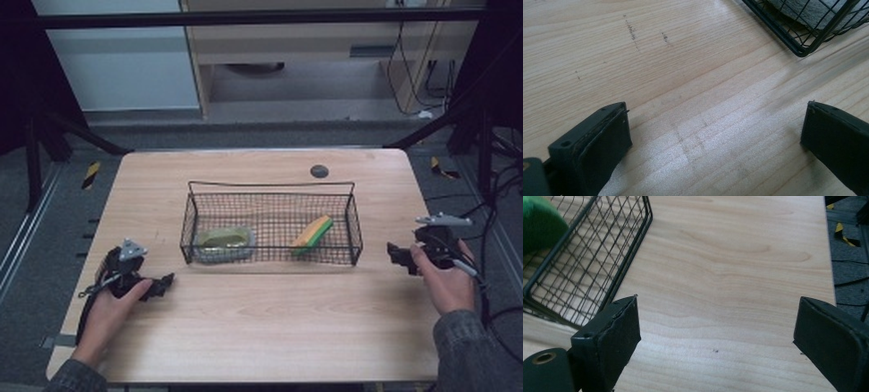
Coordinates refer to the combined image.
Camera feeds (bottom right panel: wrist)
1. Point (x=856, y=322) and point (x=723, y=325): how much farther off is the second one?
9.7 cm
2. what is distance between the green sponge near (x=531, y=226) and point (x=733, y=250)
17.8 cm
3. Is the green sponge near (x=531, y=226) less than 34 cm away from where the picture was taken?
Yes
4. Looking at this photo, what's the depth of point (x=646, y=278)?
18.8 cm
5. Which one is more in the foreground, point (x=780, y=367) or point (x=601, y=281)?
Point (x=780, y=367)
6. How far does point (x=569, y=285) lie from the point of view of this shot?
18.5 cm
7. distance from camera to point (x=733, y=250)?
20.2 cm
